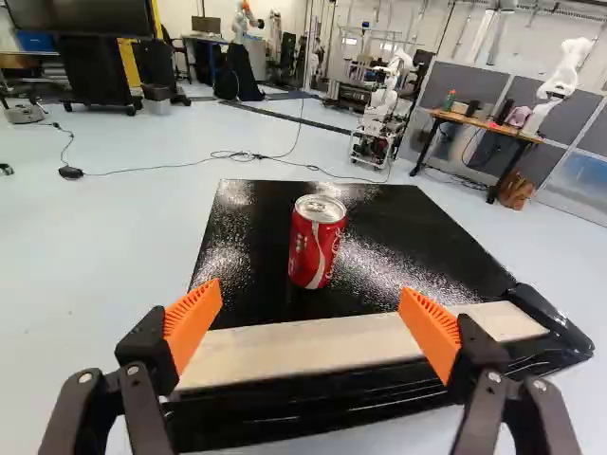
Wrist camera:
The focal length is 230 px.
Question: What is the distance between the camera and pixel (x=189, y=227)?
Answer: roughly 1.52 metres

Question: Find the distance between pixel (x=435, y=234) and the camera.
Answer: roughly 0.42 metres

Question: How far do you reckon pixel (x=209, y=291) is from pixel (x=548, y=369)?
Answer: roughly 0.40 metres

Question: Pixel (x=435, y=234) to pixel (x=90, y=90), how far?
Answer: roughly 4.61 metres

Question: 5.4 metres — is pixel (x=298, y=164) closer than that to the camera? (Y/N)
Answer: Y

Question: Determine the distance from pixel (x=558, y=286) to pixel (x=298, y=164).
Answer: roughly 2.49 metres

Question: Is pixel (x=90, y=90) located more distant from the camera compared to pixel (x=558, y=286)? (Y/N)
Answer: Y

